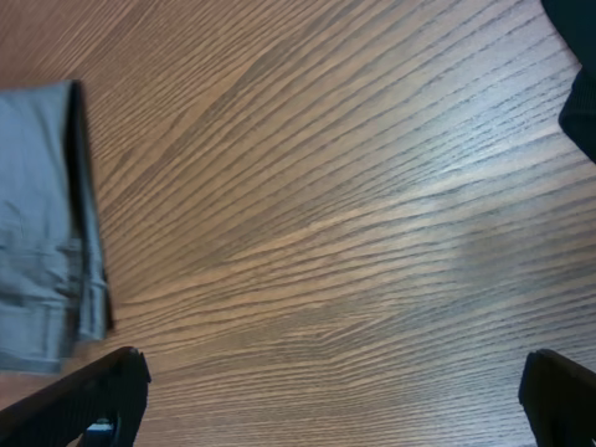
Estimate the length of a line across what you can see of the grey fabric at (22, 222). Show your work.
Actual size: about 30.8 cm
Edge pixels: (22, 90), (22, 370)
Apparent size = 370 - 90 = 280 px
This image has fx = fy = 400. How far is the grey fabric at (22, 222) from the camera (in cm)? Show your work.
Depth = focal length * actual size / apparent size = 400 * 30.8 / 280 = 44.0 cm
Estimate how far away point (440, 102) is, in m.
0.226
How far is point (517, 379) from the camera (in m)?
0.229
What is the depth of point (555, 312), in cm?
21.5
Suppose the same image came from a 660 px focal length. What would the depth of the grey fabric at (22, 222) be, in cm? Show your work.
Depth = focal length * actual size / apparent size = 660 * 30.8 / 280 = 72.6 cm
